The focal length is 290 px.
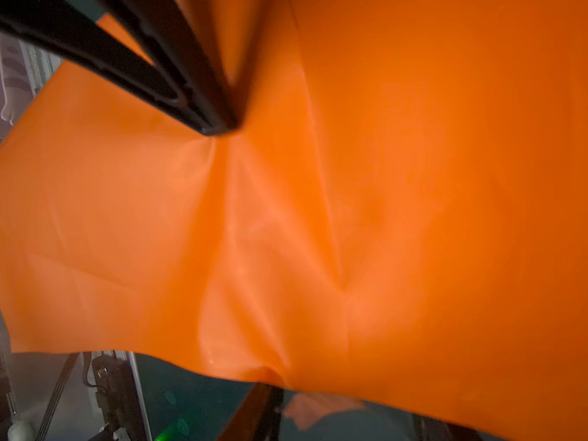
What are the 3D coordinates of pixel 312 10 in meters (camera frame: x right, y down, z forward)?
(0.005, -0.049, 0.073)

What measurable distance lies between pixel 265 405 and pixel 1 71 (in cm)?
41.6

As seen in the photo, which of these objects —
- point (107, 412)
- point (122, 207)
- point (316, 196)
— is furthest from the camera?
point (107, 412)

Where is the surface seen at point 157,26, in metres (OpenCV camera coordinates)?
(-0.029, -0.039, 0.067)

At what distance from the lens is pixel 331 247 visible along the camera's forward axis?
0.080 metres

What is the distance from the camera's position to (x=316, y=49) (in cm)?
7.2

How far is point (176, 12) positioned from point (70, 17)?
1.13 inches

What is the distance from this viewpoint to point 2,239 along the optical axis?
16.6 centimetres

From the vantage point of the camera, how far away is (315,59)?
0.073 meters

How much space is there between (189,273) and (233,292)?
0.022 meters

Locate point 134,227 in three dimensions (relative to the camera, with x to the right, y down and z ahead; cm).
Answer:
(-6.2, 0.3, 12.6)

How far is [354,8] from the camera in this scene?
6.6 cm

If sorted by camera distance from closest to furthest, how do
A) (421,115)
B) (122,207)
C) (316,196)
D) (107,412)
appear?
(421,115) → (316,196) → (122,207) → (107,412)

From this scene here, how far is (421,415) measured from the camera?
0.231 feet

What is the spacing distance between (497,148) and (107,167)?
5.46 inches

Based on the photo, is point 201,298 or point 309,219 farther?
point 201,298

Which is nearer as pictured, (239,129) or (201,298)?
(239,129)

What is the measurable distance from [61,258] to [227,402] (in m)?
0.168

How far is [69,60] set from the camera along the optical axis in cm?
8.3

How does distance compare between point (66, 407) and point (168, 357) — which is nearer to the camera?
point (168, 357)

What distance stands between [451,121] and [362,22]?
30mm

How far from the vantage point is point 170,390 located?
0.298 m

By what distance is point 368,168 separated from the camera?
69 mm
